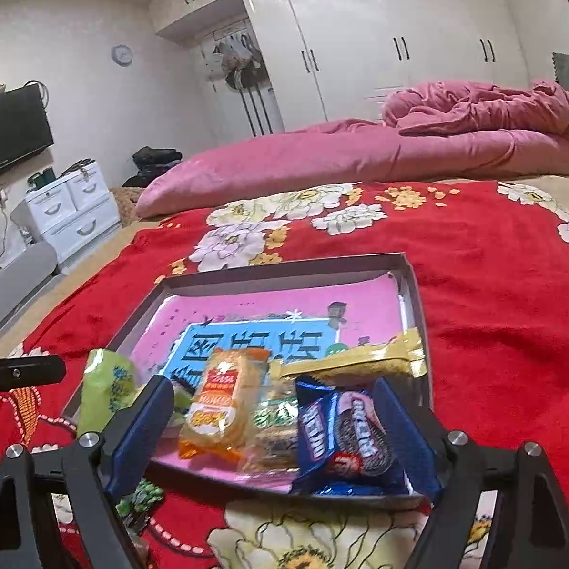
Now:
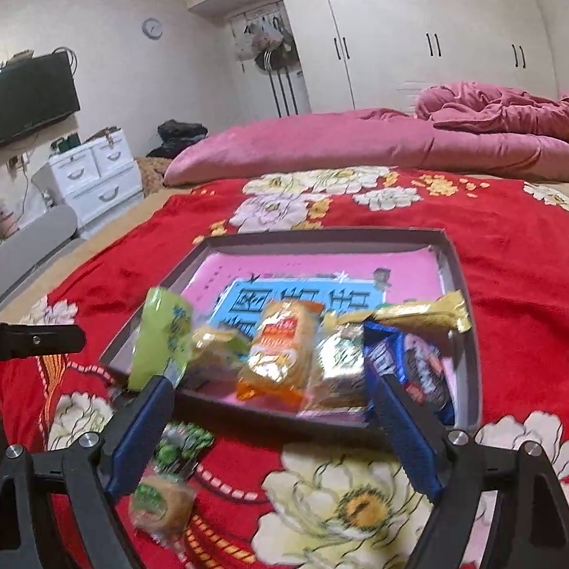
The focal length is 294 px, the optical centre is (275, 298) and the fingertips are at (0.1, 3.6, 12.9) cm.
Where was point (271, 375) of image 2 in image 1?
[209, 435]
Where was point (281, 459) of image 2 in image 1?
[224, 516]
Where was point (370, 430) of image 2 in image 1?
[304, 496]
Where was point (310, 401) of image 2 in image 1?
[249, 461]
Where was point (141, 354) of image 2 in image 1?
[87, 414]
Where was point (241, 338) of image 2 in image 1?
[185, 393]
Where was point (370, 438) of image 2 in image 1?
[307, 502]
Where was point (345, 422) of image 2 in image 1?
[280, 488]
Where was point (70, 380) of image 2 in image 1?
[41, 432]
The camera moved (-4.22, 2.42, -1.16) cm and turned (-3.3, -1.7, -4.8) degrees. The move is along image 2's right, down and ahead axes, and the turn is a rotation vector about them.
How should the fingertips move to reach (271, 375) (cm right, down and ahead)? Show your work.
Match in image 1: (209, 435)
Lens distortion: too large to triangulate
Depth ≈ 19.0 cm
Right of the camera = (x − centre x) × depth ÷ focal length = (271 − 275) × 19.0 ÷ 294 = -0.3 cm
Down from the camera = (y − centre y) × depth ÷ focal length = (375 − 298) × 19.0 ÷ 294 = 5.0 cm
From the fingertips = (right, down, depth) − fingertips = (-0.3, 5.0, 19.0) − (0.1, 3.6, 12.9) = (-0.4, 1.4, 6.1) cm
Between the fingers? no
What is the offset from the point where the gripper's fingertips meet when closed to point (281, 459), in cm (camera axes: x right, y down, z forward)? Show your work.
Match in image 1: (224, 516)
Lens distortion: too large to triangulate
Depth ≈ 16.7 cm
Right of the camera ≈ 0.4 cm
Down from the camera ≈ 10.2 cm
From the fingertips = (right, down, depth) − fingertips = (0.4, 10.2, 16.7) − (0.1, 3.6, 12.9) = (0.3, 6.6, 3.8) cm
Between the fingers? no
